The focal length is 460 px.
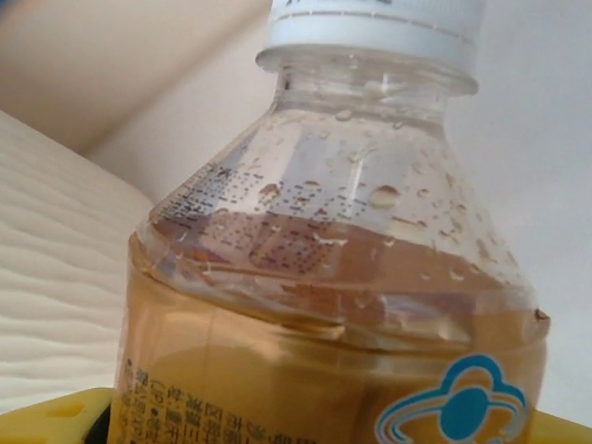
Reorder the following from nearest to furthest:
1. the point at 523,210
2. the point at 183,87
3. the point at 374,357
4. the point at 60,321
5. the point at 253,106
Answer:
the point at 374,357 → the point at 60,321 → the point at 523,210 → the point at 253,106 → the point at 183,87

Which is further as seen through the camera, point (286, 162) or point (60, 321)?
point (60, 321)

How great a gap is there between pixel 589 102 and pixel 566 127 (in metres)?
0.01

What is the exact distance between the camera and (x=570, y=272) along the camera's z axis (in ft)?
0.72

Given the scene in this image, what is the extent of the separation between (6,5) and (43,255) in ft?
0.62

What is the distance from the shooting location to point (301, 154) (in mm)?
70

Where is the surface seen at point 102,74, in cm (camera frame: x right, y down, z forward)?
(-15.1, -11.5, 35.5)

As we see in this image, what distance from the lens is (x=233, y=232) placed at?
0.06 meters

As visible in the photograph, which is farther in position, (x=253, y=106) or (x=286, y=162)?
(x=253, y=106)

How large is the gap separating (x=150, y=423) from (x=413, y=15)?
0.07m

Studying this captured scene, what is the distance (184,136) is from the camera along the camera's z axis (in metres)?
0.36

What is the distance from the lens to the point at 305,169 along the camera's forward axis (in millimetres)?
68

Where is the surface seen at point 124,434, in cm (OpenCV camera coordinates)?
(-2.3, 2.9, 5.9)

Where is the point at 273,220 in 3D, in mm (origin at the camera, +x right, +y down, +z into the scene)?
(-3, 0, 62)

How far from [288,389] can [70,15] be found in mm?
340

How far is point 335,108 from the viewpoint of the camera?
7.6cm

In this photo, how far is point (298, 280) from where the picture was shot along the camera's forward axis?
0.178ft

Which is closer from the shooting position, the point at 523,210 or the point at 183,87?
the point at 523,210

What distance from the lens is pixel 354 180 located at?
6.7 centimetres

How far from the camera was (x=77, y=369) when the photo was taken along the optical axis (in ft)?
0.72

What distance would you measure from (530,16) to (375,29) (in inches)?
9.34

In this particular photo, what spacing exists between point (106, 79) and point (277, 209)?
350 mm

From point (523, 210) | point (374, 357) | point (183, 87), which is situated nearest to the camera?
point (374, 357)
